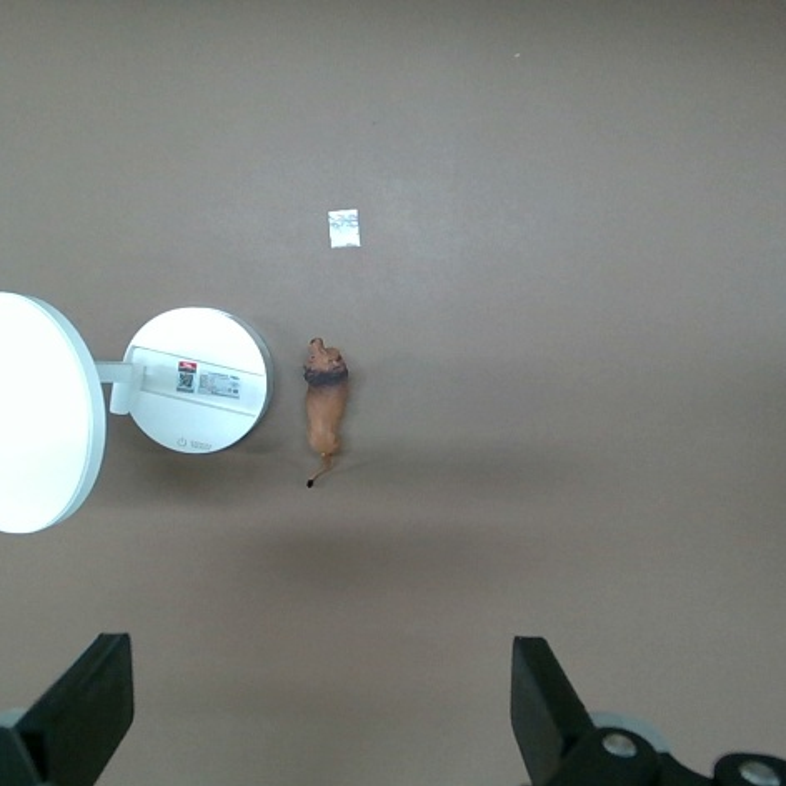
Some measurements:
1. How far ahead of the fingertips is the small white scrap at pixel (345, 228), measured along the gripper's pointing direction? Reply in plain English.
The forward distance from the fingertips along the approach axis to the small white scrap at pixel (345, 228) is 38.4 cm.
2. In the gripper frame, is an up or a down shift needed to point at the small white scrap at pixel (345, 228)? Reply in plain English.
To aim directly at the small white scrap at pixel (345, 228), the end effector must shift, in its own frame, up.
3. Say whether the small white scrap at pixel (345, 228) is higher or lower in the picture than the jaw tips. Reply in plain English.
The small white scrap at pixel (345, 228) is higher in the picture.
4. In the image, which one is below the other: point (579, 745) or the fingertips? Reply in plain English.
In the image, point (579, 745) is below the fingertips.
